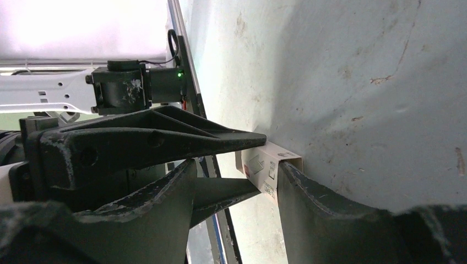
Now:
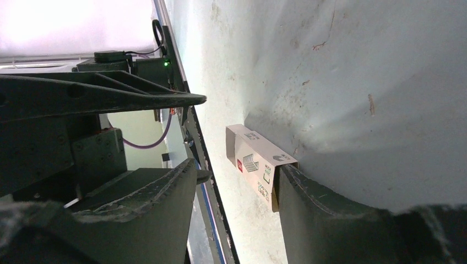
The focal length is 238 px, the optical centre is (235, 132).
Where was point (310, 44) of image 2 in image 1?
[367, 75]
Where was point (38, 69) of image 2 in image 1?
[50, 73]
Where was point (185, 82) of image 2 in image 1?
[199, 94]
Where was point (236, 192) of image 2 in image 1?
[252, 220]
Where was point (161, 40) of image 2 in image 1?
[176, 51]
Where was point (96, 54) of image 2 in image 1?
[109, 62]
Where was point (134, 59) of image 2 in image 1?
[147, 68]
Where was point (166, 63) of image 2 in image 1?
[179, 74]
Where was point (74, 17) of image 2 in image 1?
[89, 23]
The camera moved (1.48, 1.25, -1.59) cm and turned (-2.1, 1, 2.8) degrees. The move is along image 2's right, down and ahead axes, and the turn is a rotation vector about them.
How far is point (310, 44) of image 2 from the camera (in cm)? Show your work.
In image 1: (367, 75)
Lens distortion: small
Corrected for the turn = (367, 75) rotated by (2.1, -1, -2.8) degrees = (360, 60)
Disparity in x = 360 − 310 = 50 px
Pixels from centre = 360 − 235 = 125 px
Depth = (focal length × move right − pixels from centre × move ahead) ÷ disparity = (238 × 1.48 − 125 × (-1.59)) ÷ 50 = (352.24 − (-198.75)) ÷ 50 = 550.99 ÷ 50 = 11.0 cm
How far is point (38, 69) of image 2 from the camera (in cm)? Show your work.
In image 1: (50, 73)
Lens distortion: small
Corrected for the turn = (50, 73) rotated by (2.1, -1, -2.8) degrees = (39, 72)
Disparity in y = 72 − 69 = 3 px, too small to triangulate
Depth ≈ 68.6 cm
